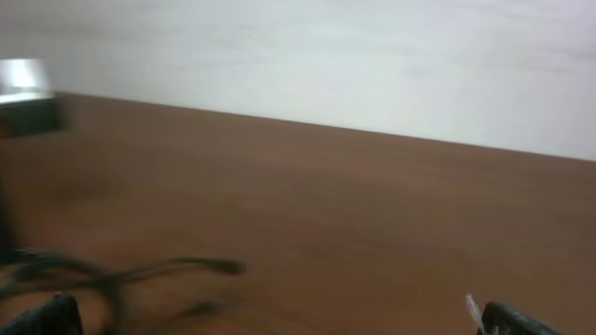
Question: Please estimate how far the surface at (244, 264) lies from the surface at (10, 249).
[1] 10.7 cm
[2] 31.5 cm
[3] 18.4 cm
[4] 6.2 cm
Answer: [3]

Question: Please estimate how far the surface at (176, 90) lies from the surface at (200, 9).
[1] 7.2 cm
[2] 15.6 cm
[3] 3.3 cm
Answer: [2]

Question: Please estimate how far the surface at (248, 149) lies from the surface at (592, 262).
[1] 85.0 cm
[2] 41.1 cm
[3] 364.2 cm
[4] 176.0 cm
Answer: [2]

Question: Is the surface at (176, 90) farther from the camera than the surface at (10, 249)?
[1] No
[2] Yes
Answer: [2]

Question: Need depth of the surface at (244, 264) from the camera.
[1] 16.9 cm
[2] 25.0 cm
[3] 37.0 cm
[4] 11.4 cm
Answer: [3]

